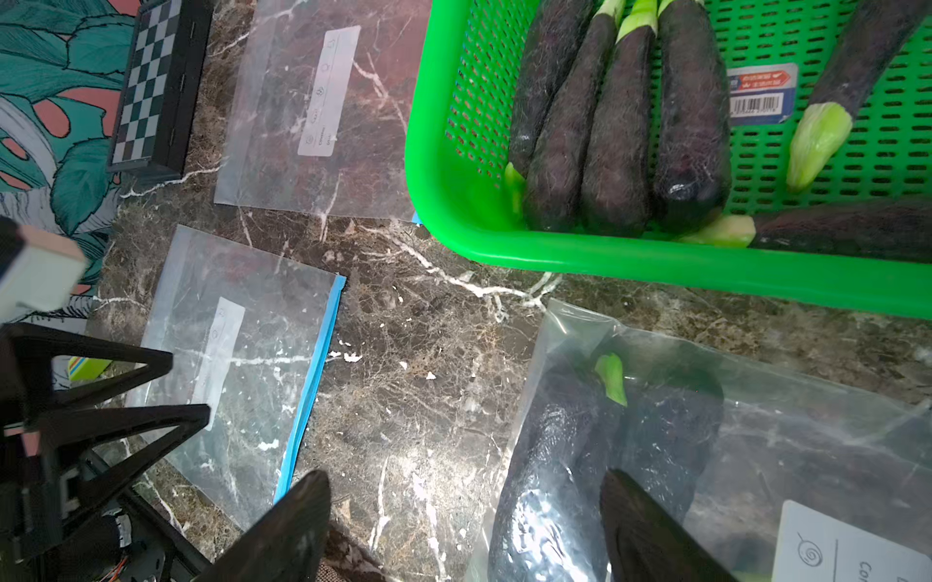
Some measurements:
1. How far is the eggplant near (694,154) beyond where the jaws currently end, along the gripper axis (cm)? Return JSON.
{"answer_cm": 12.9}
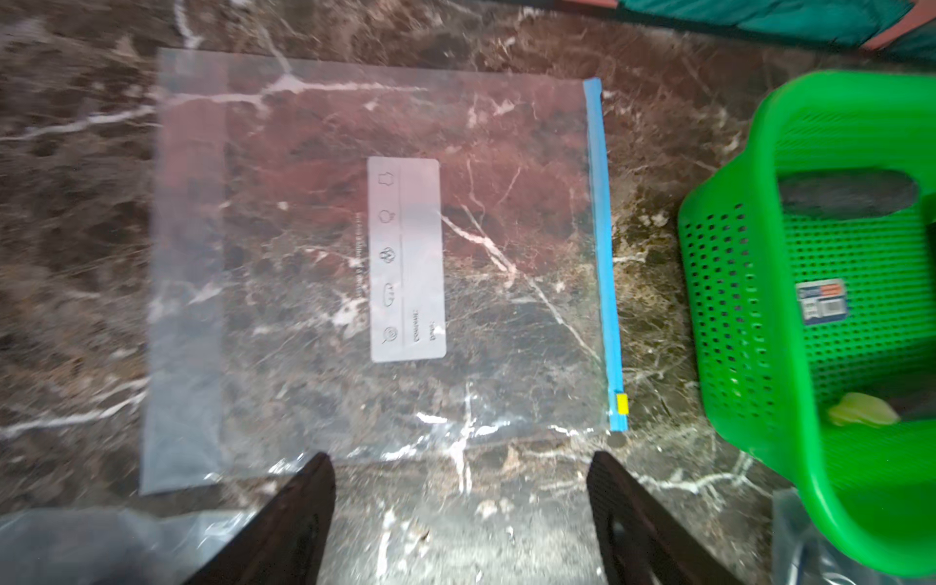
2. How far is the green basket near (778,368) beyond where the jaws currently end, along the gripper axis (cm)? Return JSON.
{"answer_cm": 8.0}
